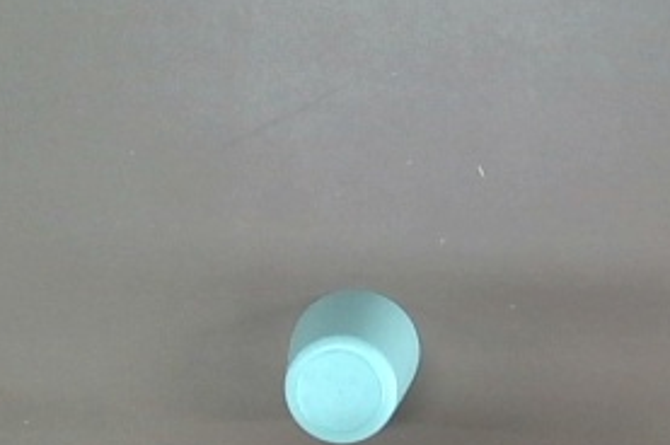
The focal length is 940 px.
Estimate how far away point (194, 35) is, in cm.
52.0
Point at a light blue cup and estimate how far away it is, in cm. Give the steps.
Location: (354, 359)
Edge pixels: (291, 347), (408, 386)
Size in the image = sqrt((408 - 291)^2 + (386 - 347)^2) = 123 px
True size: about 6.4 cm
Depth = focal length * true size / size in the image = 940 * 6.4 / 123 = 48.9 cm
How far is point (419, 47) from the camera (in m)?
0.520
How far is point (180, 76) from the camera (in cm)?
52.4
